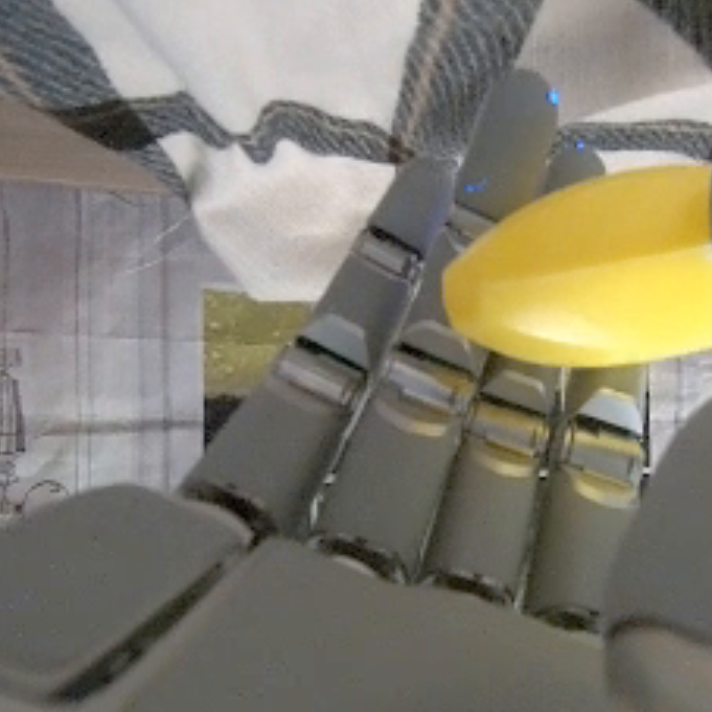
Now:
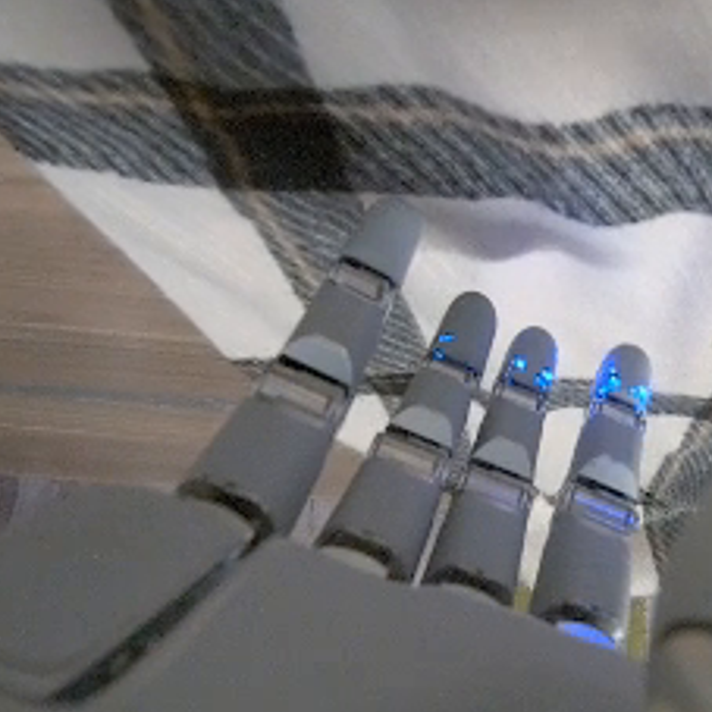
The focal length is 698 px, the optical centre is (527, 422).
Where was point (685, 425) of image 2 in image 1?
out of view
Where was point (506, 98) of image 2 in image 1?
out of view
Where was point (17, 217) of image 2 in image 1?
out of view
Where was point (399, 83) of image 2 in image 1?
out of view
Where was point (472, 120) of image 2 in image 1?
out of view
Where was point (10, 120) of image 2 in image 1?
out of view
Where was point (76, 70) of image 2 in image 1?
out of view
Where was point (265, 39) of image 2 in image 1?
out of view
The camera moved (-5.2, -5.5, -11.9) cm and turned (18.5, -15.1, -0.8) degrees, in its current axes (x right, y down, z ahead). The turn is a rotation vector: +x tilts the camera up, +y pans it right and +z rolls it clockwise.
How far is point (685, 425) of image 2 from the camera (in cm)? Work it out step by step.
Same point in image 1: out of view, so can't triangulate
Depth ≈ 35.7 cm
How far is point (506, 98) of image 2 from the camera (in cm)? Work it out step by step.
Same point in image 1: out of view, so can't triangulate
Depth ≈ 16.0 cm
